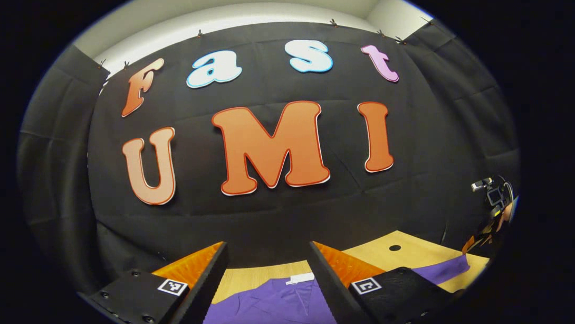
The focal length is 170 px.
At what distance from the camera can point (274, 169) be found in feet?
1.92

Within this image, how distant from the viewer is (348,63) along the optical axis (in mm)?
641

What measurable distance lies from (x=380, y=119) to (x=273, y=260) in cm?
83.2

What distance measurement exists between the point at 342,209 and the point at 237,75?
0.77 meters

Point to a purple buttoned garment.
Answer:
(278, 315)

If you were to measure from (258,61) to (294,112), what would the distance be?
1.102ft

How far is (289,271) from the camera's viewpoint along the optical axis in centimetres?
57.0

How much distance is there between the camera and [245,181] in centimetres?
57.6

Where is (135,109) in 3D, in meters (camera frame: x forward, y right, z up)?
(0.554, -0.756, 0.324)

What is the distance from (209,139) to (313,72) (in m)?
0.53

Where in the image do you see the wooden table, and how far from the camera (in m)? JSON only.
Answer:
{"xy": [378, 252], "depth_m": 0.578}

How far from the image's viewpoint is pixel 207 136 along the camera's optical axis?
0.57 m

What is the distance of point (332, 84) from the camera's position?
0.63 m

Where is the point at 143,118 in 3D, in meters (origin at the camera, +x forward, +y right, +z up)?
(0.552, -0.665, 0.251)

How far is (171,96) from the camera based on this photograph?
57.5 centimetres

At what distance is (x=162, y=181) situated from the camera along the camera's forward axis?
0.55 m
